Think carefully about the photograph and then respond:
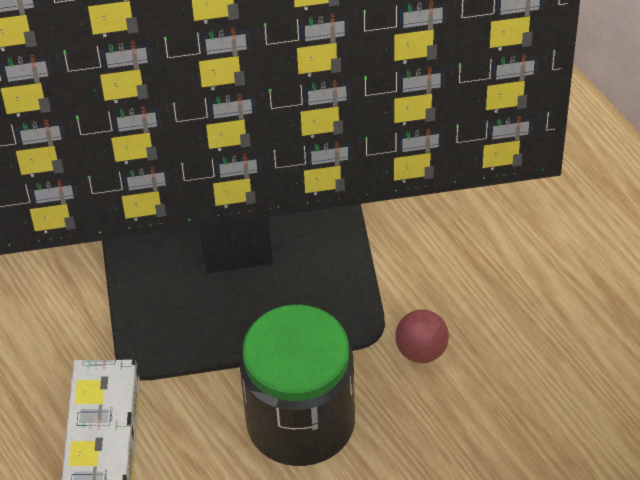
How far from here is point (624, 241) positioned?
1.674 meters

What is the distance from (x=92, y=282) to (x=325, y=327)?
25.5 cm

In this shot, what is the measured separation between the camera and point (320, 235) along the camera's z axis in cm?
167.4

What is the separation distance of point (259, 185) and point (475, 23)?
225 millimetres

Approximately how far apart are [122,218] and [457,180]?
26.6 centimetres

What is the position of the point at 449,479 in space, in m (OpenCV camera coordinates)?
(0.100, 0.184, 1.545)

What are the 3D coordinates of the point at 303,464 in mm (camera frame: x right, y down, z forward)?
(-13, 173, 1547)

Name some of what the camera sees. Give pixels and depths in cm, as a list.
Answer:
- monitor (260, 146): 151.7 cm

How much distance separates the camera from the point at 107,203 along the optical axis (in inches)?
60.78

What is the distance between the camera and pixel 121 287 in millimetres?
1649

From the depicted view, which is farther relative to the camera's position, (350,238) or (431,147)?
(350,238)

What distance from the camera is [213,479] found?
1.551 meters

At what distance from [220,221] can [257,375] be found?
0.160 m

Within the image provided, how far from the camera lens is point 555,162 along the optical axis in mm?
1591

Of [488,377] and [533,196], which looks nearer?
[488,377]

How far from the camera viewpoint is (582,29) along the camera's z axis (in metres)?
2.027

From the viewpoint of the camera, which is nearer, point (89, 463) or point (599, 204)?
point (89, 463)

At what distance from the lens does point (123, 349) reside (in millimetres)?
1612
